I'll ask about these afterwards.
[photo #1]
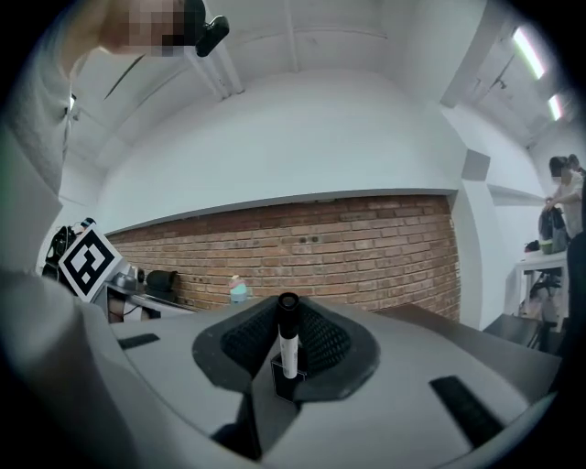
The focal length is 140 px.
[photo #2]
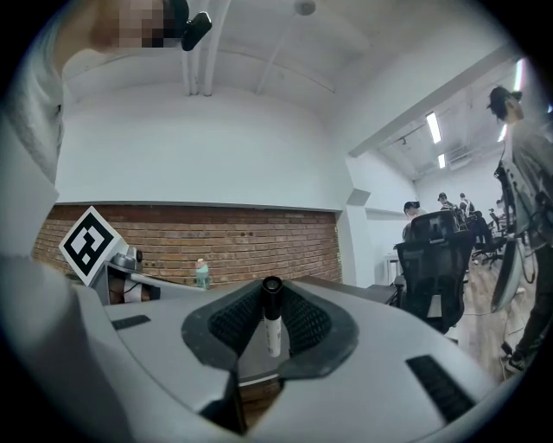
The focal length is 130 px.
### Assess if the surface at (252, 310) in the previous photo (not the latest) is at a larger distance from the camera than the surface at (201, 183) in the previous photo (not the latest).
no

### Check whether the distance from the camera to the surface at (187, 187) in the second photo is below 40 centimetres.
no

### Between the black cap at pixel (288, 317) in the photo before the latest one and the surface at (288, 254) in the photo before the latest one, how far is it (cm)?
about 70.7 centimetres

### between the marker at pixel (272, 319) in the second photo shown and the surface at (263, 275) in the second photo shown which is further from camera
the surface at (263, 275) in the second photo shown

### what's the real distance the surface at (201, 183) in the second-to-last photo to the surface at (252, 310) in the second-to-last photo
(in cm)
about 104.9 centimetres

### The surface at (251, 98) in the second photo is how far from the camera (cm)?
about 133.5 centimetres

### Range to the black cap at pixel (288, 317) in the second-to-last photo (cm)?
about 10.0 centimetres

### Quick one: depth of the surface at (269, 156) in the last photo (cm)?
about 121.1 centimetres

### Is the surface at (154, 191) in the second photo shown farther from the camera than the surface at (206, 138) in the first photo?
no

